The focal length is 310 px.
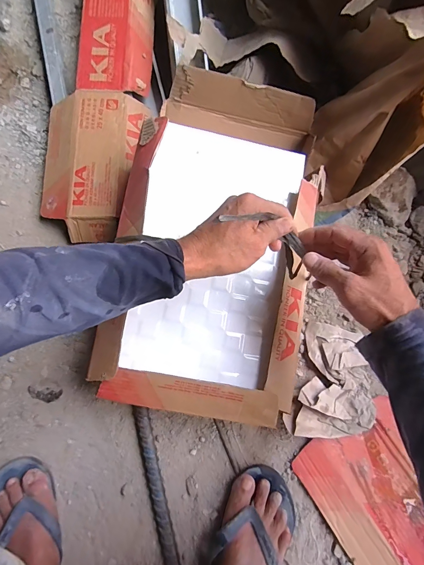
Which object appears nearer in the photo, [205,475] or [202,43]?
[205,475]

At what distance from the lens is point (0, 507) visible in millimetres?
462

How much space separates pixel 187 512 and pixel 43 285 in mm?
449

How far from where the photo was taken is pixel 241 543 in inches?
17.22

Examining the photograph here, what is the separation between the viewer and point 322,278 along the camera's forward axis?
332 mm

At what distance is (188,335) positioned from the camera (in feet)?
1.465

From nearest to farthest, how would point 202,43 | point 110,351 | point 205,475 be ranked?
point 110,351 < point 205,475 < point 202,43

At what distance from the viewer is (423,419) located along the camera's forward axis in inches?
10.78

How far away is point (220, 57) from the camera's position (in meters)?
0.644

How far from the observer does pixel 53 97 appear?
0.620m

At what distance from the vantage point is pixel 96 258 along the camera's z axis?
0.259m

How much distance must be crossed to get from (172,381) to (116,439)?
7.59 inches

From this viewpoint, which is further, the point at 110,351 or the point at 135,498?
the point at 135,498

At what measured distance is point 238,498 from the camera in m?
0.463

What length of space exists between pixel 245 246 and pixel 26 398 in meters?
0.470

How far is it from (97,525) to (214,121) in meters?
0.697

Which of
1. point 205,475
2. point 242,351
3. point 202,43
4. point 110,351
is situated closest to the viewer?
point 110,351

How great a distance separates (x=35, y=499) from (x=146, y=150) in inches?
21.09

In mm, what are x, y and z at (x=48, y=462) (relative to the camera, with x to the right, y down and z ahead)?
(-263, 290, 501)

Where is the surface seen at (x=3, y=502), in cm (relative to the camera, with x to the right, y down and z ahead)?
(-31.2, 32.9, 46.4)

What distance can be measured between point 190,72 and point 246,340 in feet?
1.418

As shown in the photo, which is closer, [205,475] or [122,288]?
[122,288]

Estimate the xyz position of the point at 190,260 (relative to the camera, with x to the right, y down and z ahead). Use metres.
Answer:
(-0.020, -0.021, 0.289)
